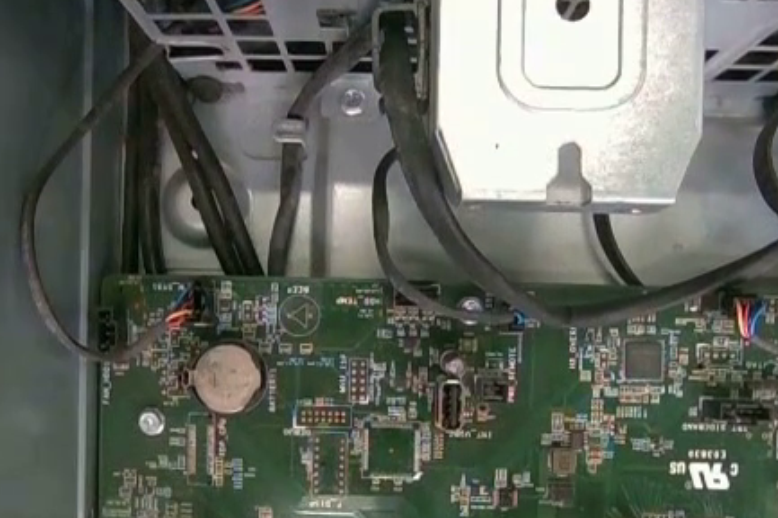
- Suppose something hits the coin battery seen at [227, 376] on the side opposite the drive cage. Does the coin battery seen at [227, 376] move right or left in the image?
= right
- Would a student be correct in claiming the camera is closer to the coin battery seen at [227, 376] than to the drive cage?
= no
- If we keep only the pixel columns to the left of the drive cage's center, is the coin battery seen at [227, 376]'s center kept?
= yes
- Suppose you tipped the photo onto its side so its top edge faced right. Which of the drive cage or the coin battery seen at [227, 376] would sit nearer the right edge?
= the drive cage
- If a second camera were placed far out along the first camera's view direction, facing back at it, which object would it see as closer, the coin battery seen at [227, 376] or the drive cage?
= the coin battery
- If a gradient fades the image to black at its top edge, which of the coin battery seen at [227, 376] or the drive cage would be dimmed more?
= the drive cage
